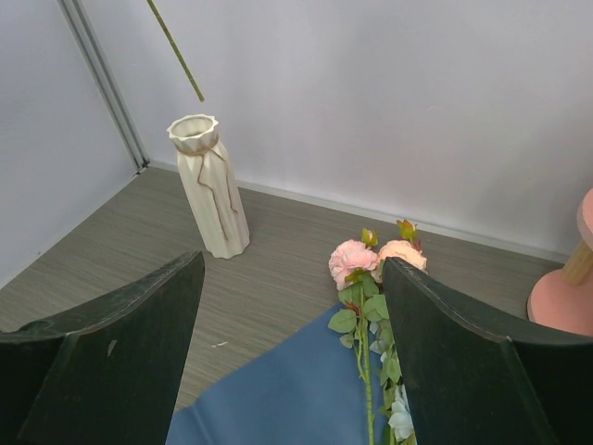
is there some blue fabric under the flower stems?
yes, a blue cloth

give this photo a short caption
robot gripper over a table with flowers

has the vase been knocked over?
no, it's standing upright.

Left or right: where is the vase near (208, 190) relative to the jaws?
Left

